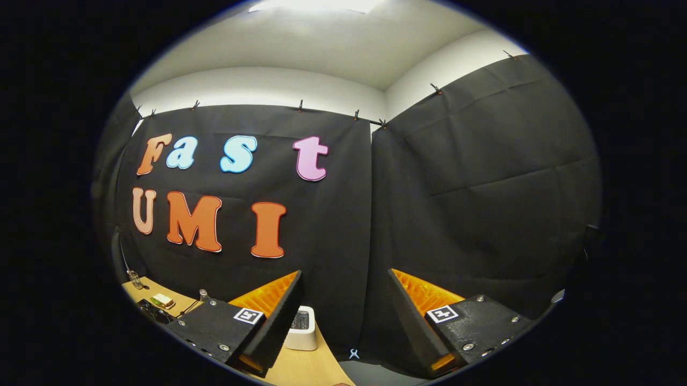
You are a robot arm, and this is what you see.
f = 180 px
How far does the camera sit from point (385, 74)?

180 cm.

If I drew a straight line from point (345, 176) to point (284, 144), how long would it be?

40 cm.

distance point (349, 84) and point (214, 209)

245 cm.

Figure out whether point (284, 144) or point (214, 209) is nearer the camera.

Point (214, 209).

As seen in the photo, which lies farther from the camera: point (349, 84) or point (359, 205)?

Point (349, 84).

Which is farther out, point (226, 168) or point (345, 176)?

Point (345, 176).

